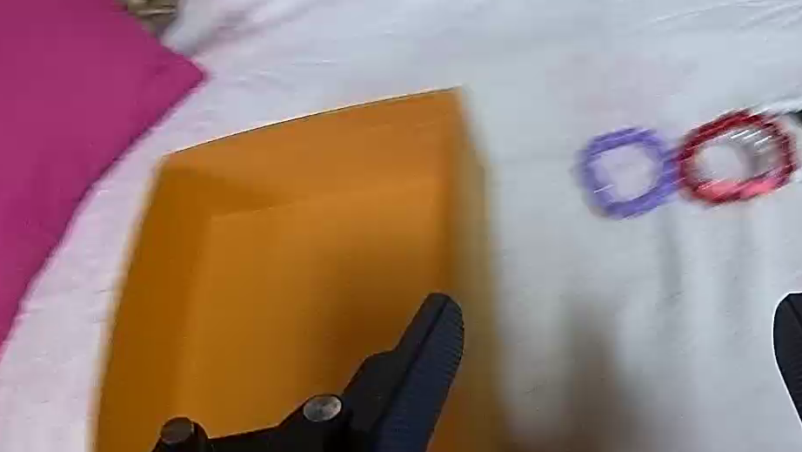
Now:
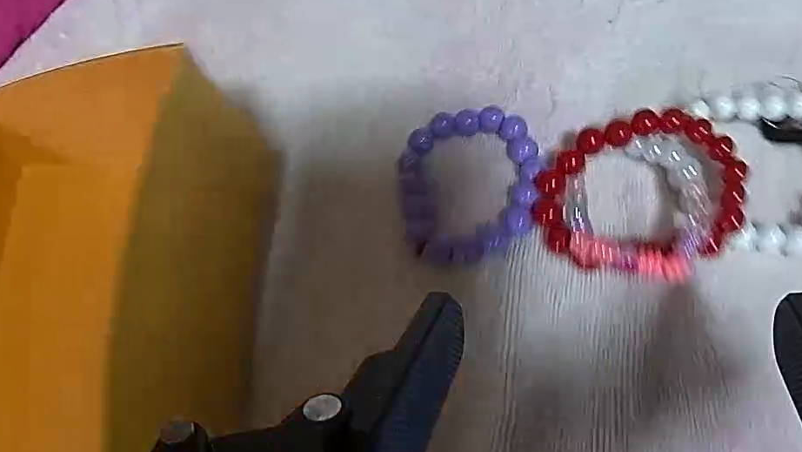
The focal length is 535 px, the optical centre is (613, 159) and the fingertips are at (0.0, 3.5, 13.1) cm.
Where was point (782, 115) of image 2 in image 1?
out of view
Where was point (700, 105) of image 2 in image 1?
[755, 109]
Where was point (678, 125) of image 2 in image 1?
[745, 121]
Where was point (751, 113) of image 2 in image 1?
[787, 108]
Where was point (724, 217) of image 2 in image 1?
[785, 162]
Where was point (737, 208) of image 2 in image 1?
[791, 156]
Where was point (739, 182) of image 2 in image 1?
[790, 142]
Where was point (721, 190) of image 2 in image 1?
[780, 149]
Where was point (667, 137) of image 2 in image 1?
[741, 128]
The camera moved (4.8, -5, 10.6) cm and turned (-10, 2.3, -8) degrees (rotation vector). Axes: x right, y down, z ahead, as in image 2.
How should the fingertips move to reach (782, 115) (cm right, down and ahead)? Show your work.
Same point in image 1: out of view, so can't triangulate
Estimated depth ≈ 18.3 cm
Right of the camera ≈ 6.0 cm
Down from the camera ≈ -1.6 cm
Offset = (right, down, depth) - fingertips = (6.0, -1.6, 18.3) - (0.0, 3.5, 13.1) = (6.0, -5.1, 5.2) cm
Between the fingers? no
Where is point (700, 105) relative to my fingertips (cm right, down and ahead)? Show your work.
Same point in image 1: (755, 109)
Lens distortion: small
With the camera's turn undone = (755, 109) rotated by (10, -2.3, 8) degrees = (748, 33)
Shift in y = 33 - 105 = -72 px
Pixels from centre = 33 - 159 = -126 px
Depth = (focal length * move down - pixels from centre * move ahead) / shift = (535 * (-5) - (-126) * 10.6) / (-72) = (-2675 - (-1335.6)) / (-72) = -1339.4 / (-72) = 18.6 cm
Right of the camera = (x - centre x) * depth / focal length = (700 - 613) * 18.6 / 535 = 3.0 cm
Down from the camera = (y - centre y) * depth / focal length = (105 - 159) * 18.6 / 535 = -1.9 cm
Offset = (right, down, depth) - fingertips = (3.0, -1.9, 18.6) - (0.0, 3.5, 13.1) = (3.0, -5.4, 5.5) cm
Between the fingers? no
